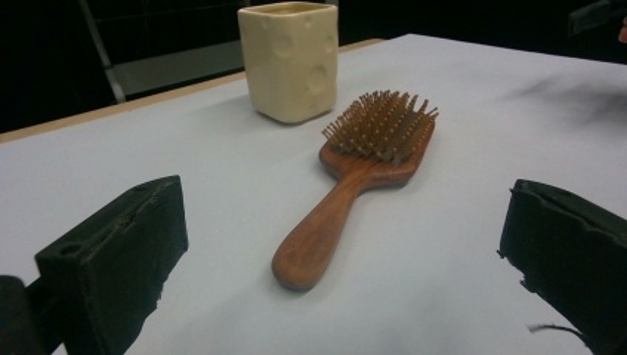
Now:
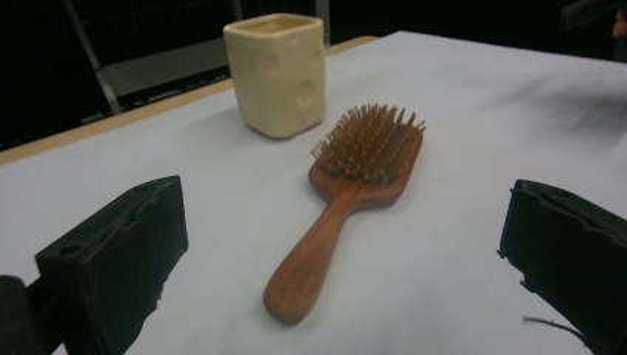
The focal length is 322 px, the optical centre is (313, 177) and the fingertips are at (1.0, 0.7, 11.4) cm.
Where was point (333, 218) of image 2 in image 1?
[344, 192]
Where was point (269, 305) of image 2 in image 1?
[278, 271]
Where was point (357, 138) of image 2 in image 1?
[369, 117]
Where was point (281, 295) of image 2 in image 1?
[291, 260]
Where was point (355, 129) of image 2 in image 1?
[368, 109]
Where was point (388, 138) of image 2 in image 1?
[401, 118]
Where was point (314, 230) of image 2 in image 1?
[325, 202]
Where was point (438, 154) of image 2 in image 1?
[450, 141]
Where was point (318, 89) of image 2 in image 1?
[330, 75]
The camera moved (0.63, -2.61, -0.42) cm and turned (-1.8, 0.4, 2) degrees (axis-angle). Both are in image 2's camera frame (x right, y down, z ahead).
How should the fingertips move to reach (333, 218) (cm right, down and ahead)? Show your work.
Same point in image 1: (344, 192)
Lens distortion: small
Corrected for the turn = (344, 192) rotated by (1.8, -0.4, -2) degrees = (342, 181)
Shift in y = 181 - 218 = -37 px
Pixels from centre = 181 - 177 = 4 px
Depth = (focal length * move down - pixels from centre * move ahead) / shift = (322 * (-2.61) - 4 * (-0.42)) / (-37) = (-840.42 - (-1.68)) / (-37) = -838.74 / (-37) = 22.7 cm
Right of the camera = (x - centre x) * depth / focal length = (333 - 313) * 22.7 / 322 = 1.4 cm
Down from the camera = (y - centre y) * depth / focal length = (218 - 177) * 22.7 / 322 = 2.9 cm
From the fingertips = (right, down, depth) - fingertips = (1.4, 2.9, 22.7) - (1.0, 0.7, 11.4) = (0.4, 2.2, 11.3) cm
Between the fingers? no
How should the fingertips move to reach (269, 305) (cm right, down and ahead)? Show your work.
Same point in image 1: (278, 271)
Lens distortion: small
Corrected for the turn = (278, 271) rotated by (1.8, -0.4, -2) degrees = (279, 261)
Shift in y = 261 - 305 = -44 px
Pixels from centre = 261 - 177 = 84 px
Depth = (focal length * move down - pixels from centre * move ahead) / shift = (322 * (-2.61) - 84 * (-0.42)) / (-44) = (-840.42 - (-35.28)) / (-44) = -805.14 / (-44) = 18.3 cm
Right of the camera = (x - centre x) * depth / focal length = (269 - 313) * 18.3 / 322 = -2.5 cm
Down from the camera = (y - centre y) * depth / focal length = (305 - 177) * 18.3 / 322 = 7.3 cm
From the fingertips = (right, down, depth) - fingertips = (-2.5, 7.3, 18.3) - (1.0, 0.7, 11.4) = (-3.5, 6.6, 6.9) cm
Between the fingers? no
